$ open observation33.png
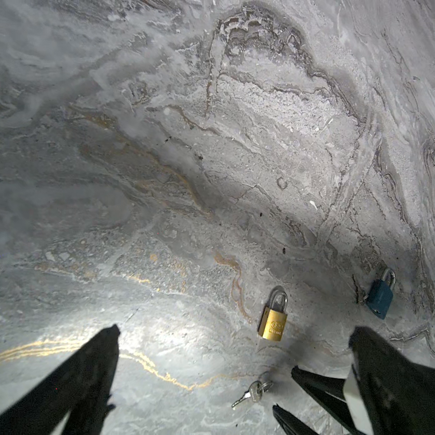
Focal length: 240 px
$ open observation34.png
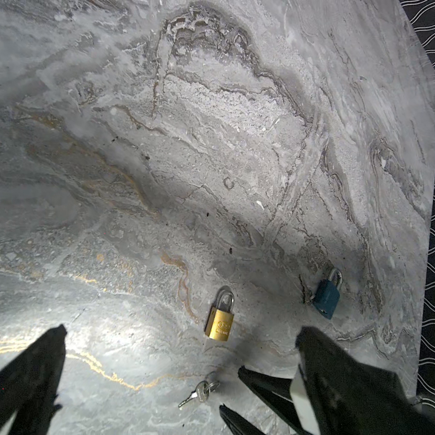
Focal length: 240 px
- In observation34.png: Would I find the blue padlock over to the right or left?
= right
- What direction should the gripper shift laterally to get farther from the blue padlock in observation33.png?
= left
